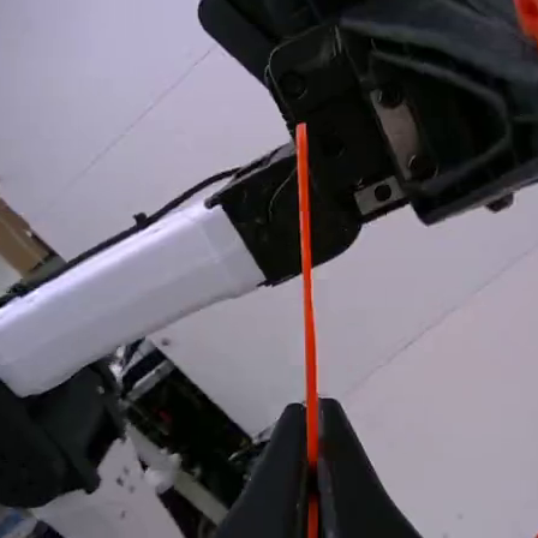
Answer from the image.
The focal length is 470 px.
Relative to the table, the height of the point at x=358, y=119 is 440 millimeters.
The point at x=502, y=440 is 0 millimeters above the table.
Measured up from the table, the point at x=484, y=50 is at 443 millimeters.
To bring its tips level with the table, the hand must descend 407 millimeters.
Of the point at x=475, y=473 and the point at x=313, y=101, the point at x=313, y=101 is higher.
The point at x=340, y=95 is 450 millimeters above the table.
